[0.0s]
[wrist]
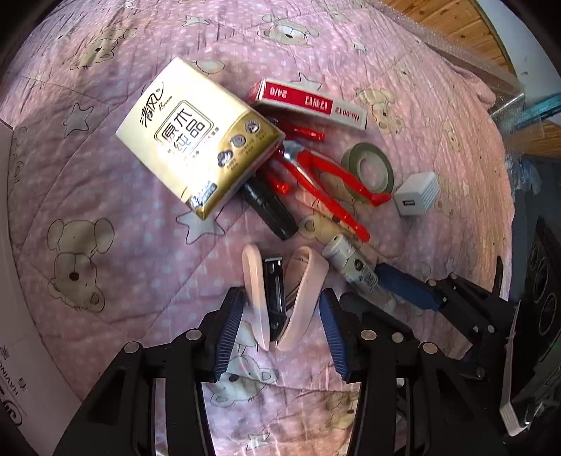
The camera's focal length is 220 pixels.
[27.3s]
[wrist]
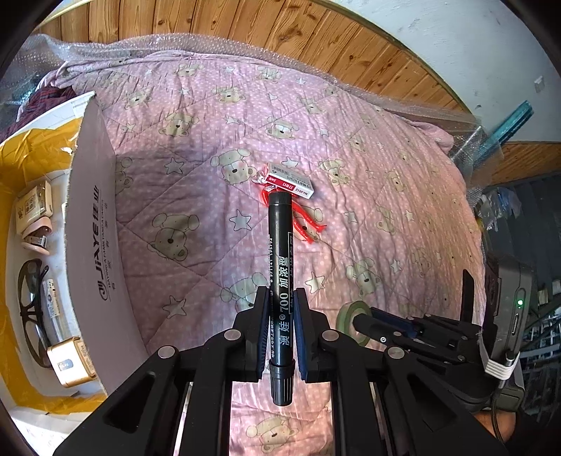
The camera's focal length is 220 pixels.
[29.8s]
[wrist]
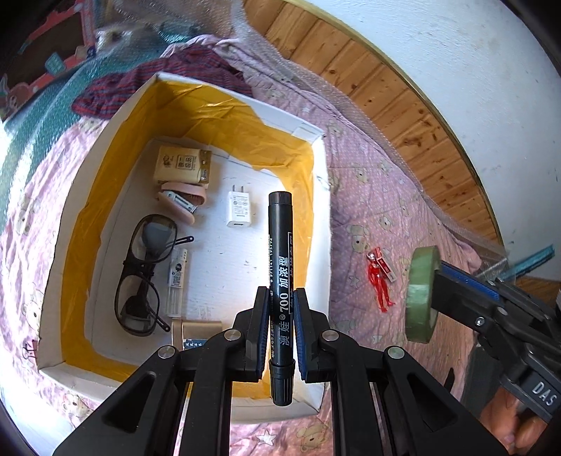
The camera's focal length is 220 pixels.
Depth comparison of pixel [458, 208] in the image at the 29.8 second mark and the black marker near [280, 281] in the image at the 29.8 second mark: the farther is pixel [458, 208] in the image at the 29.8 second mark.
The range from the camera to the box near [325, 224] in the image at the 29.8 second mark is 0.200m.
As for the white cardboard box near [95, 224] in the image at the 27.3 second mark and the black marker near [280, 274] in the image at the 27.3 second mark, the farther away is the white cardboard box.
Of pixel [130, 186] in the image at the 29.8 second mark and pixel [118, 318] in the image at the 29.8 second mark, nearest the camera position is pixel [118, 318] in the image at the 29.8 second mark.
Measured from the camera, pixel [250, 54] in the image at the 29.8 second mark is 0.400m away.
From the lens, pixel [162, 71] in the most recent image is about 0.238m away.
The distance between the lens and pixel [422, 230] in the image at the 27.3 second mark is 0.413m.
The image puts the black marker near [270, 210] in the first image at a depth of 0.119m.
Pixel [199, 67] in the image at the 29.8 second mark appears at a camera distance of 0.261m.
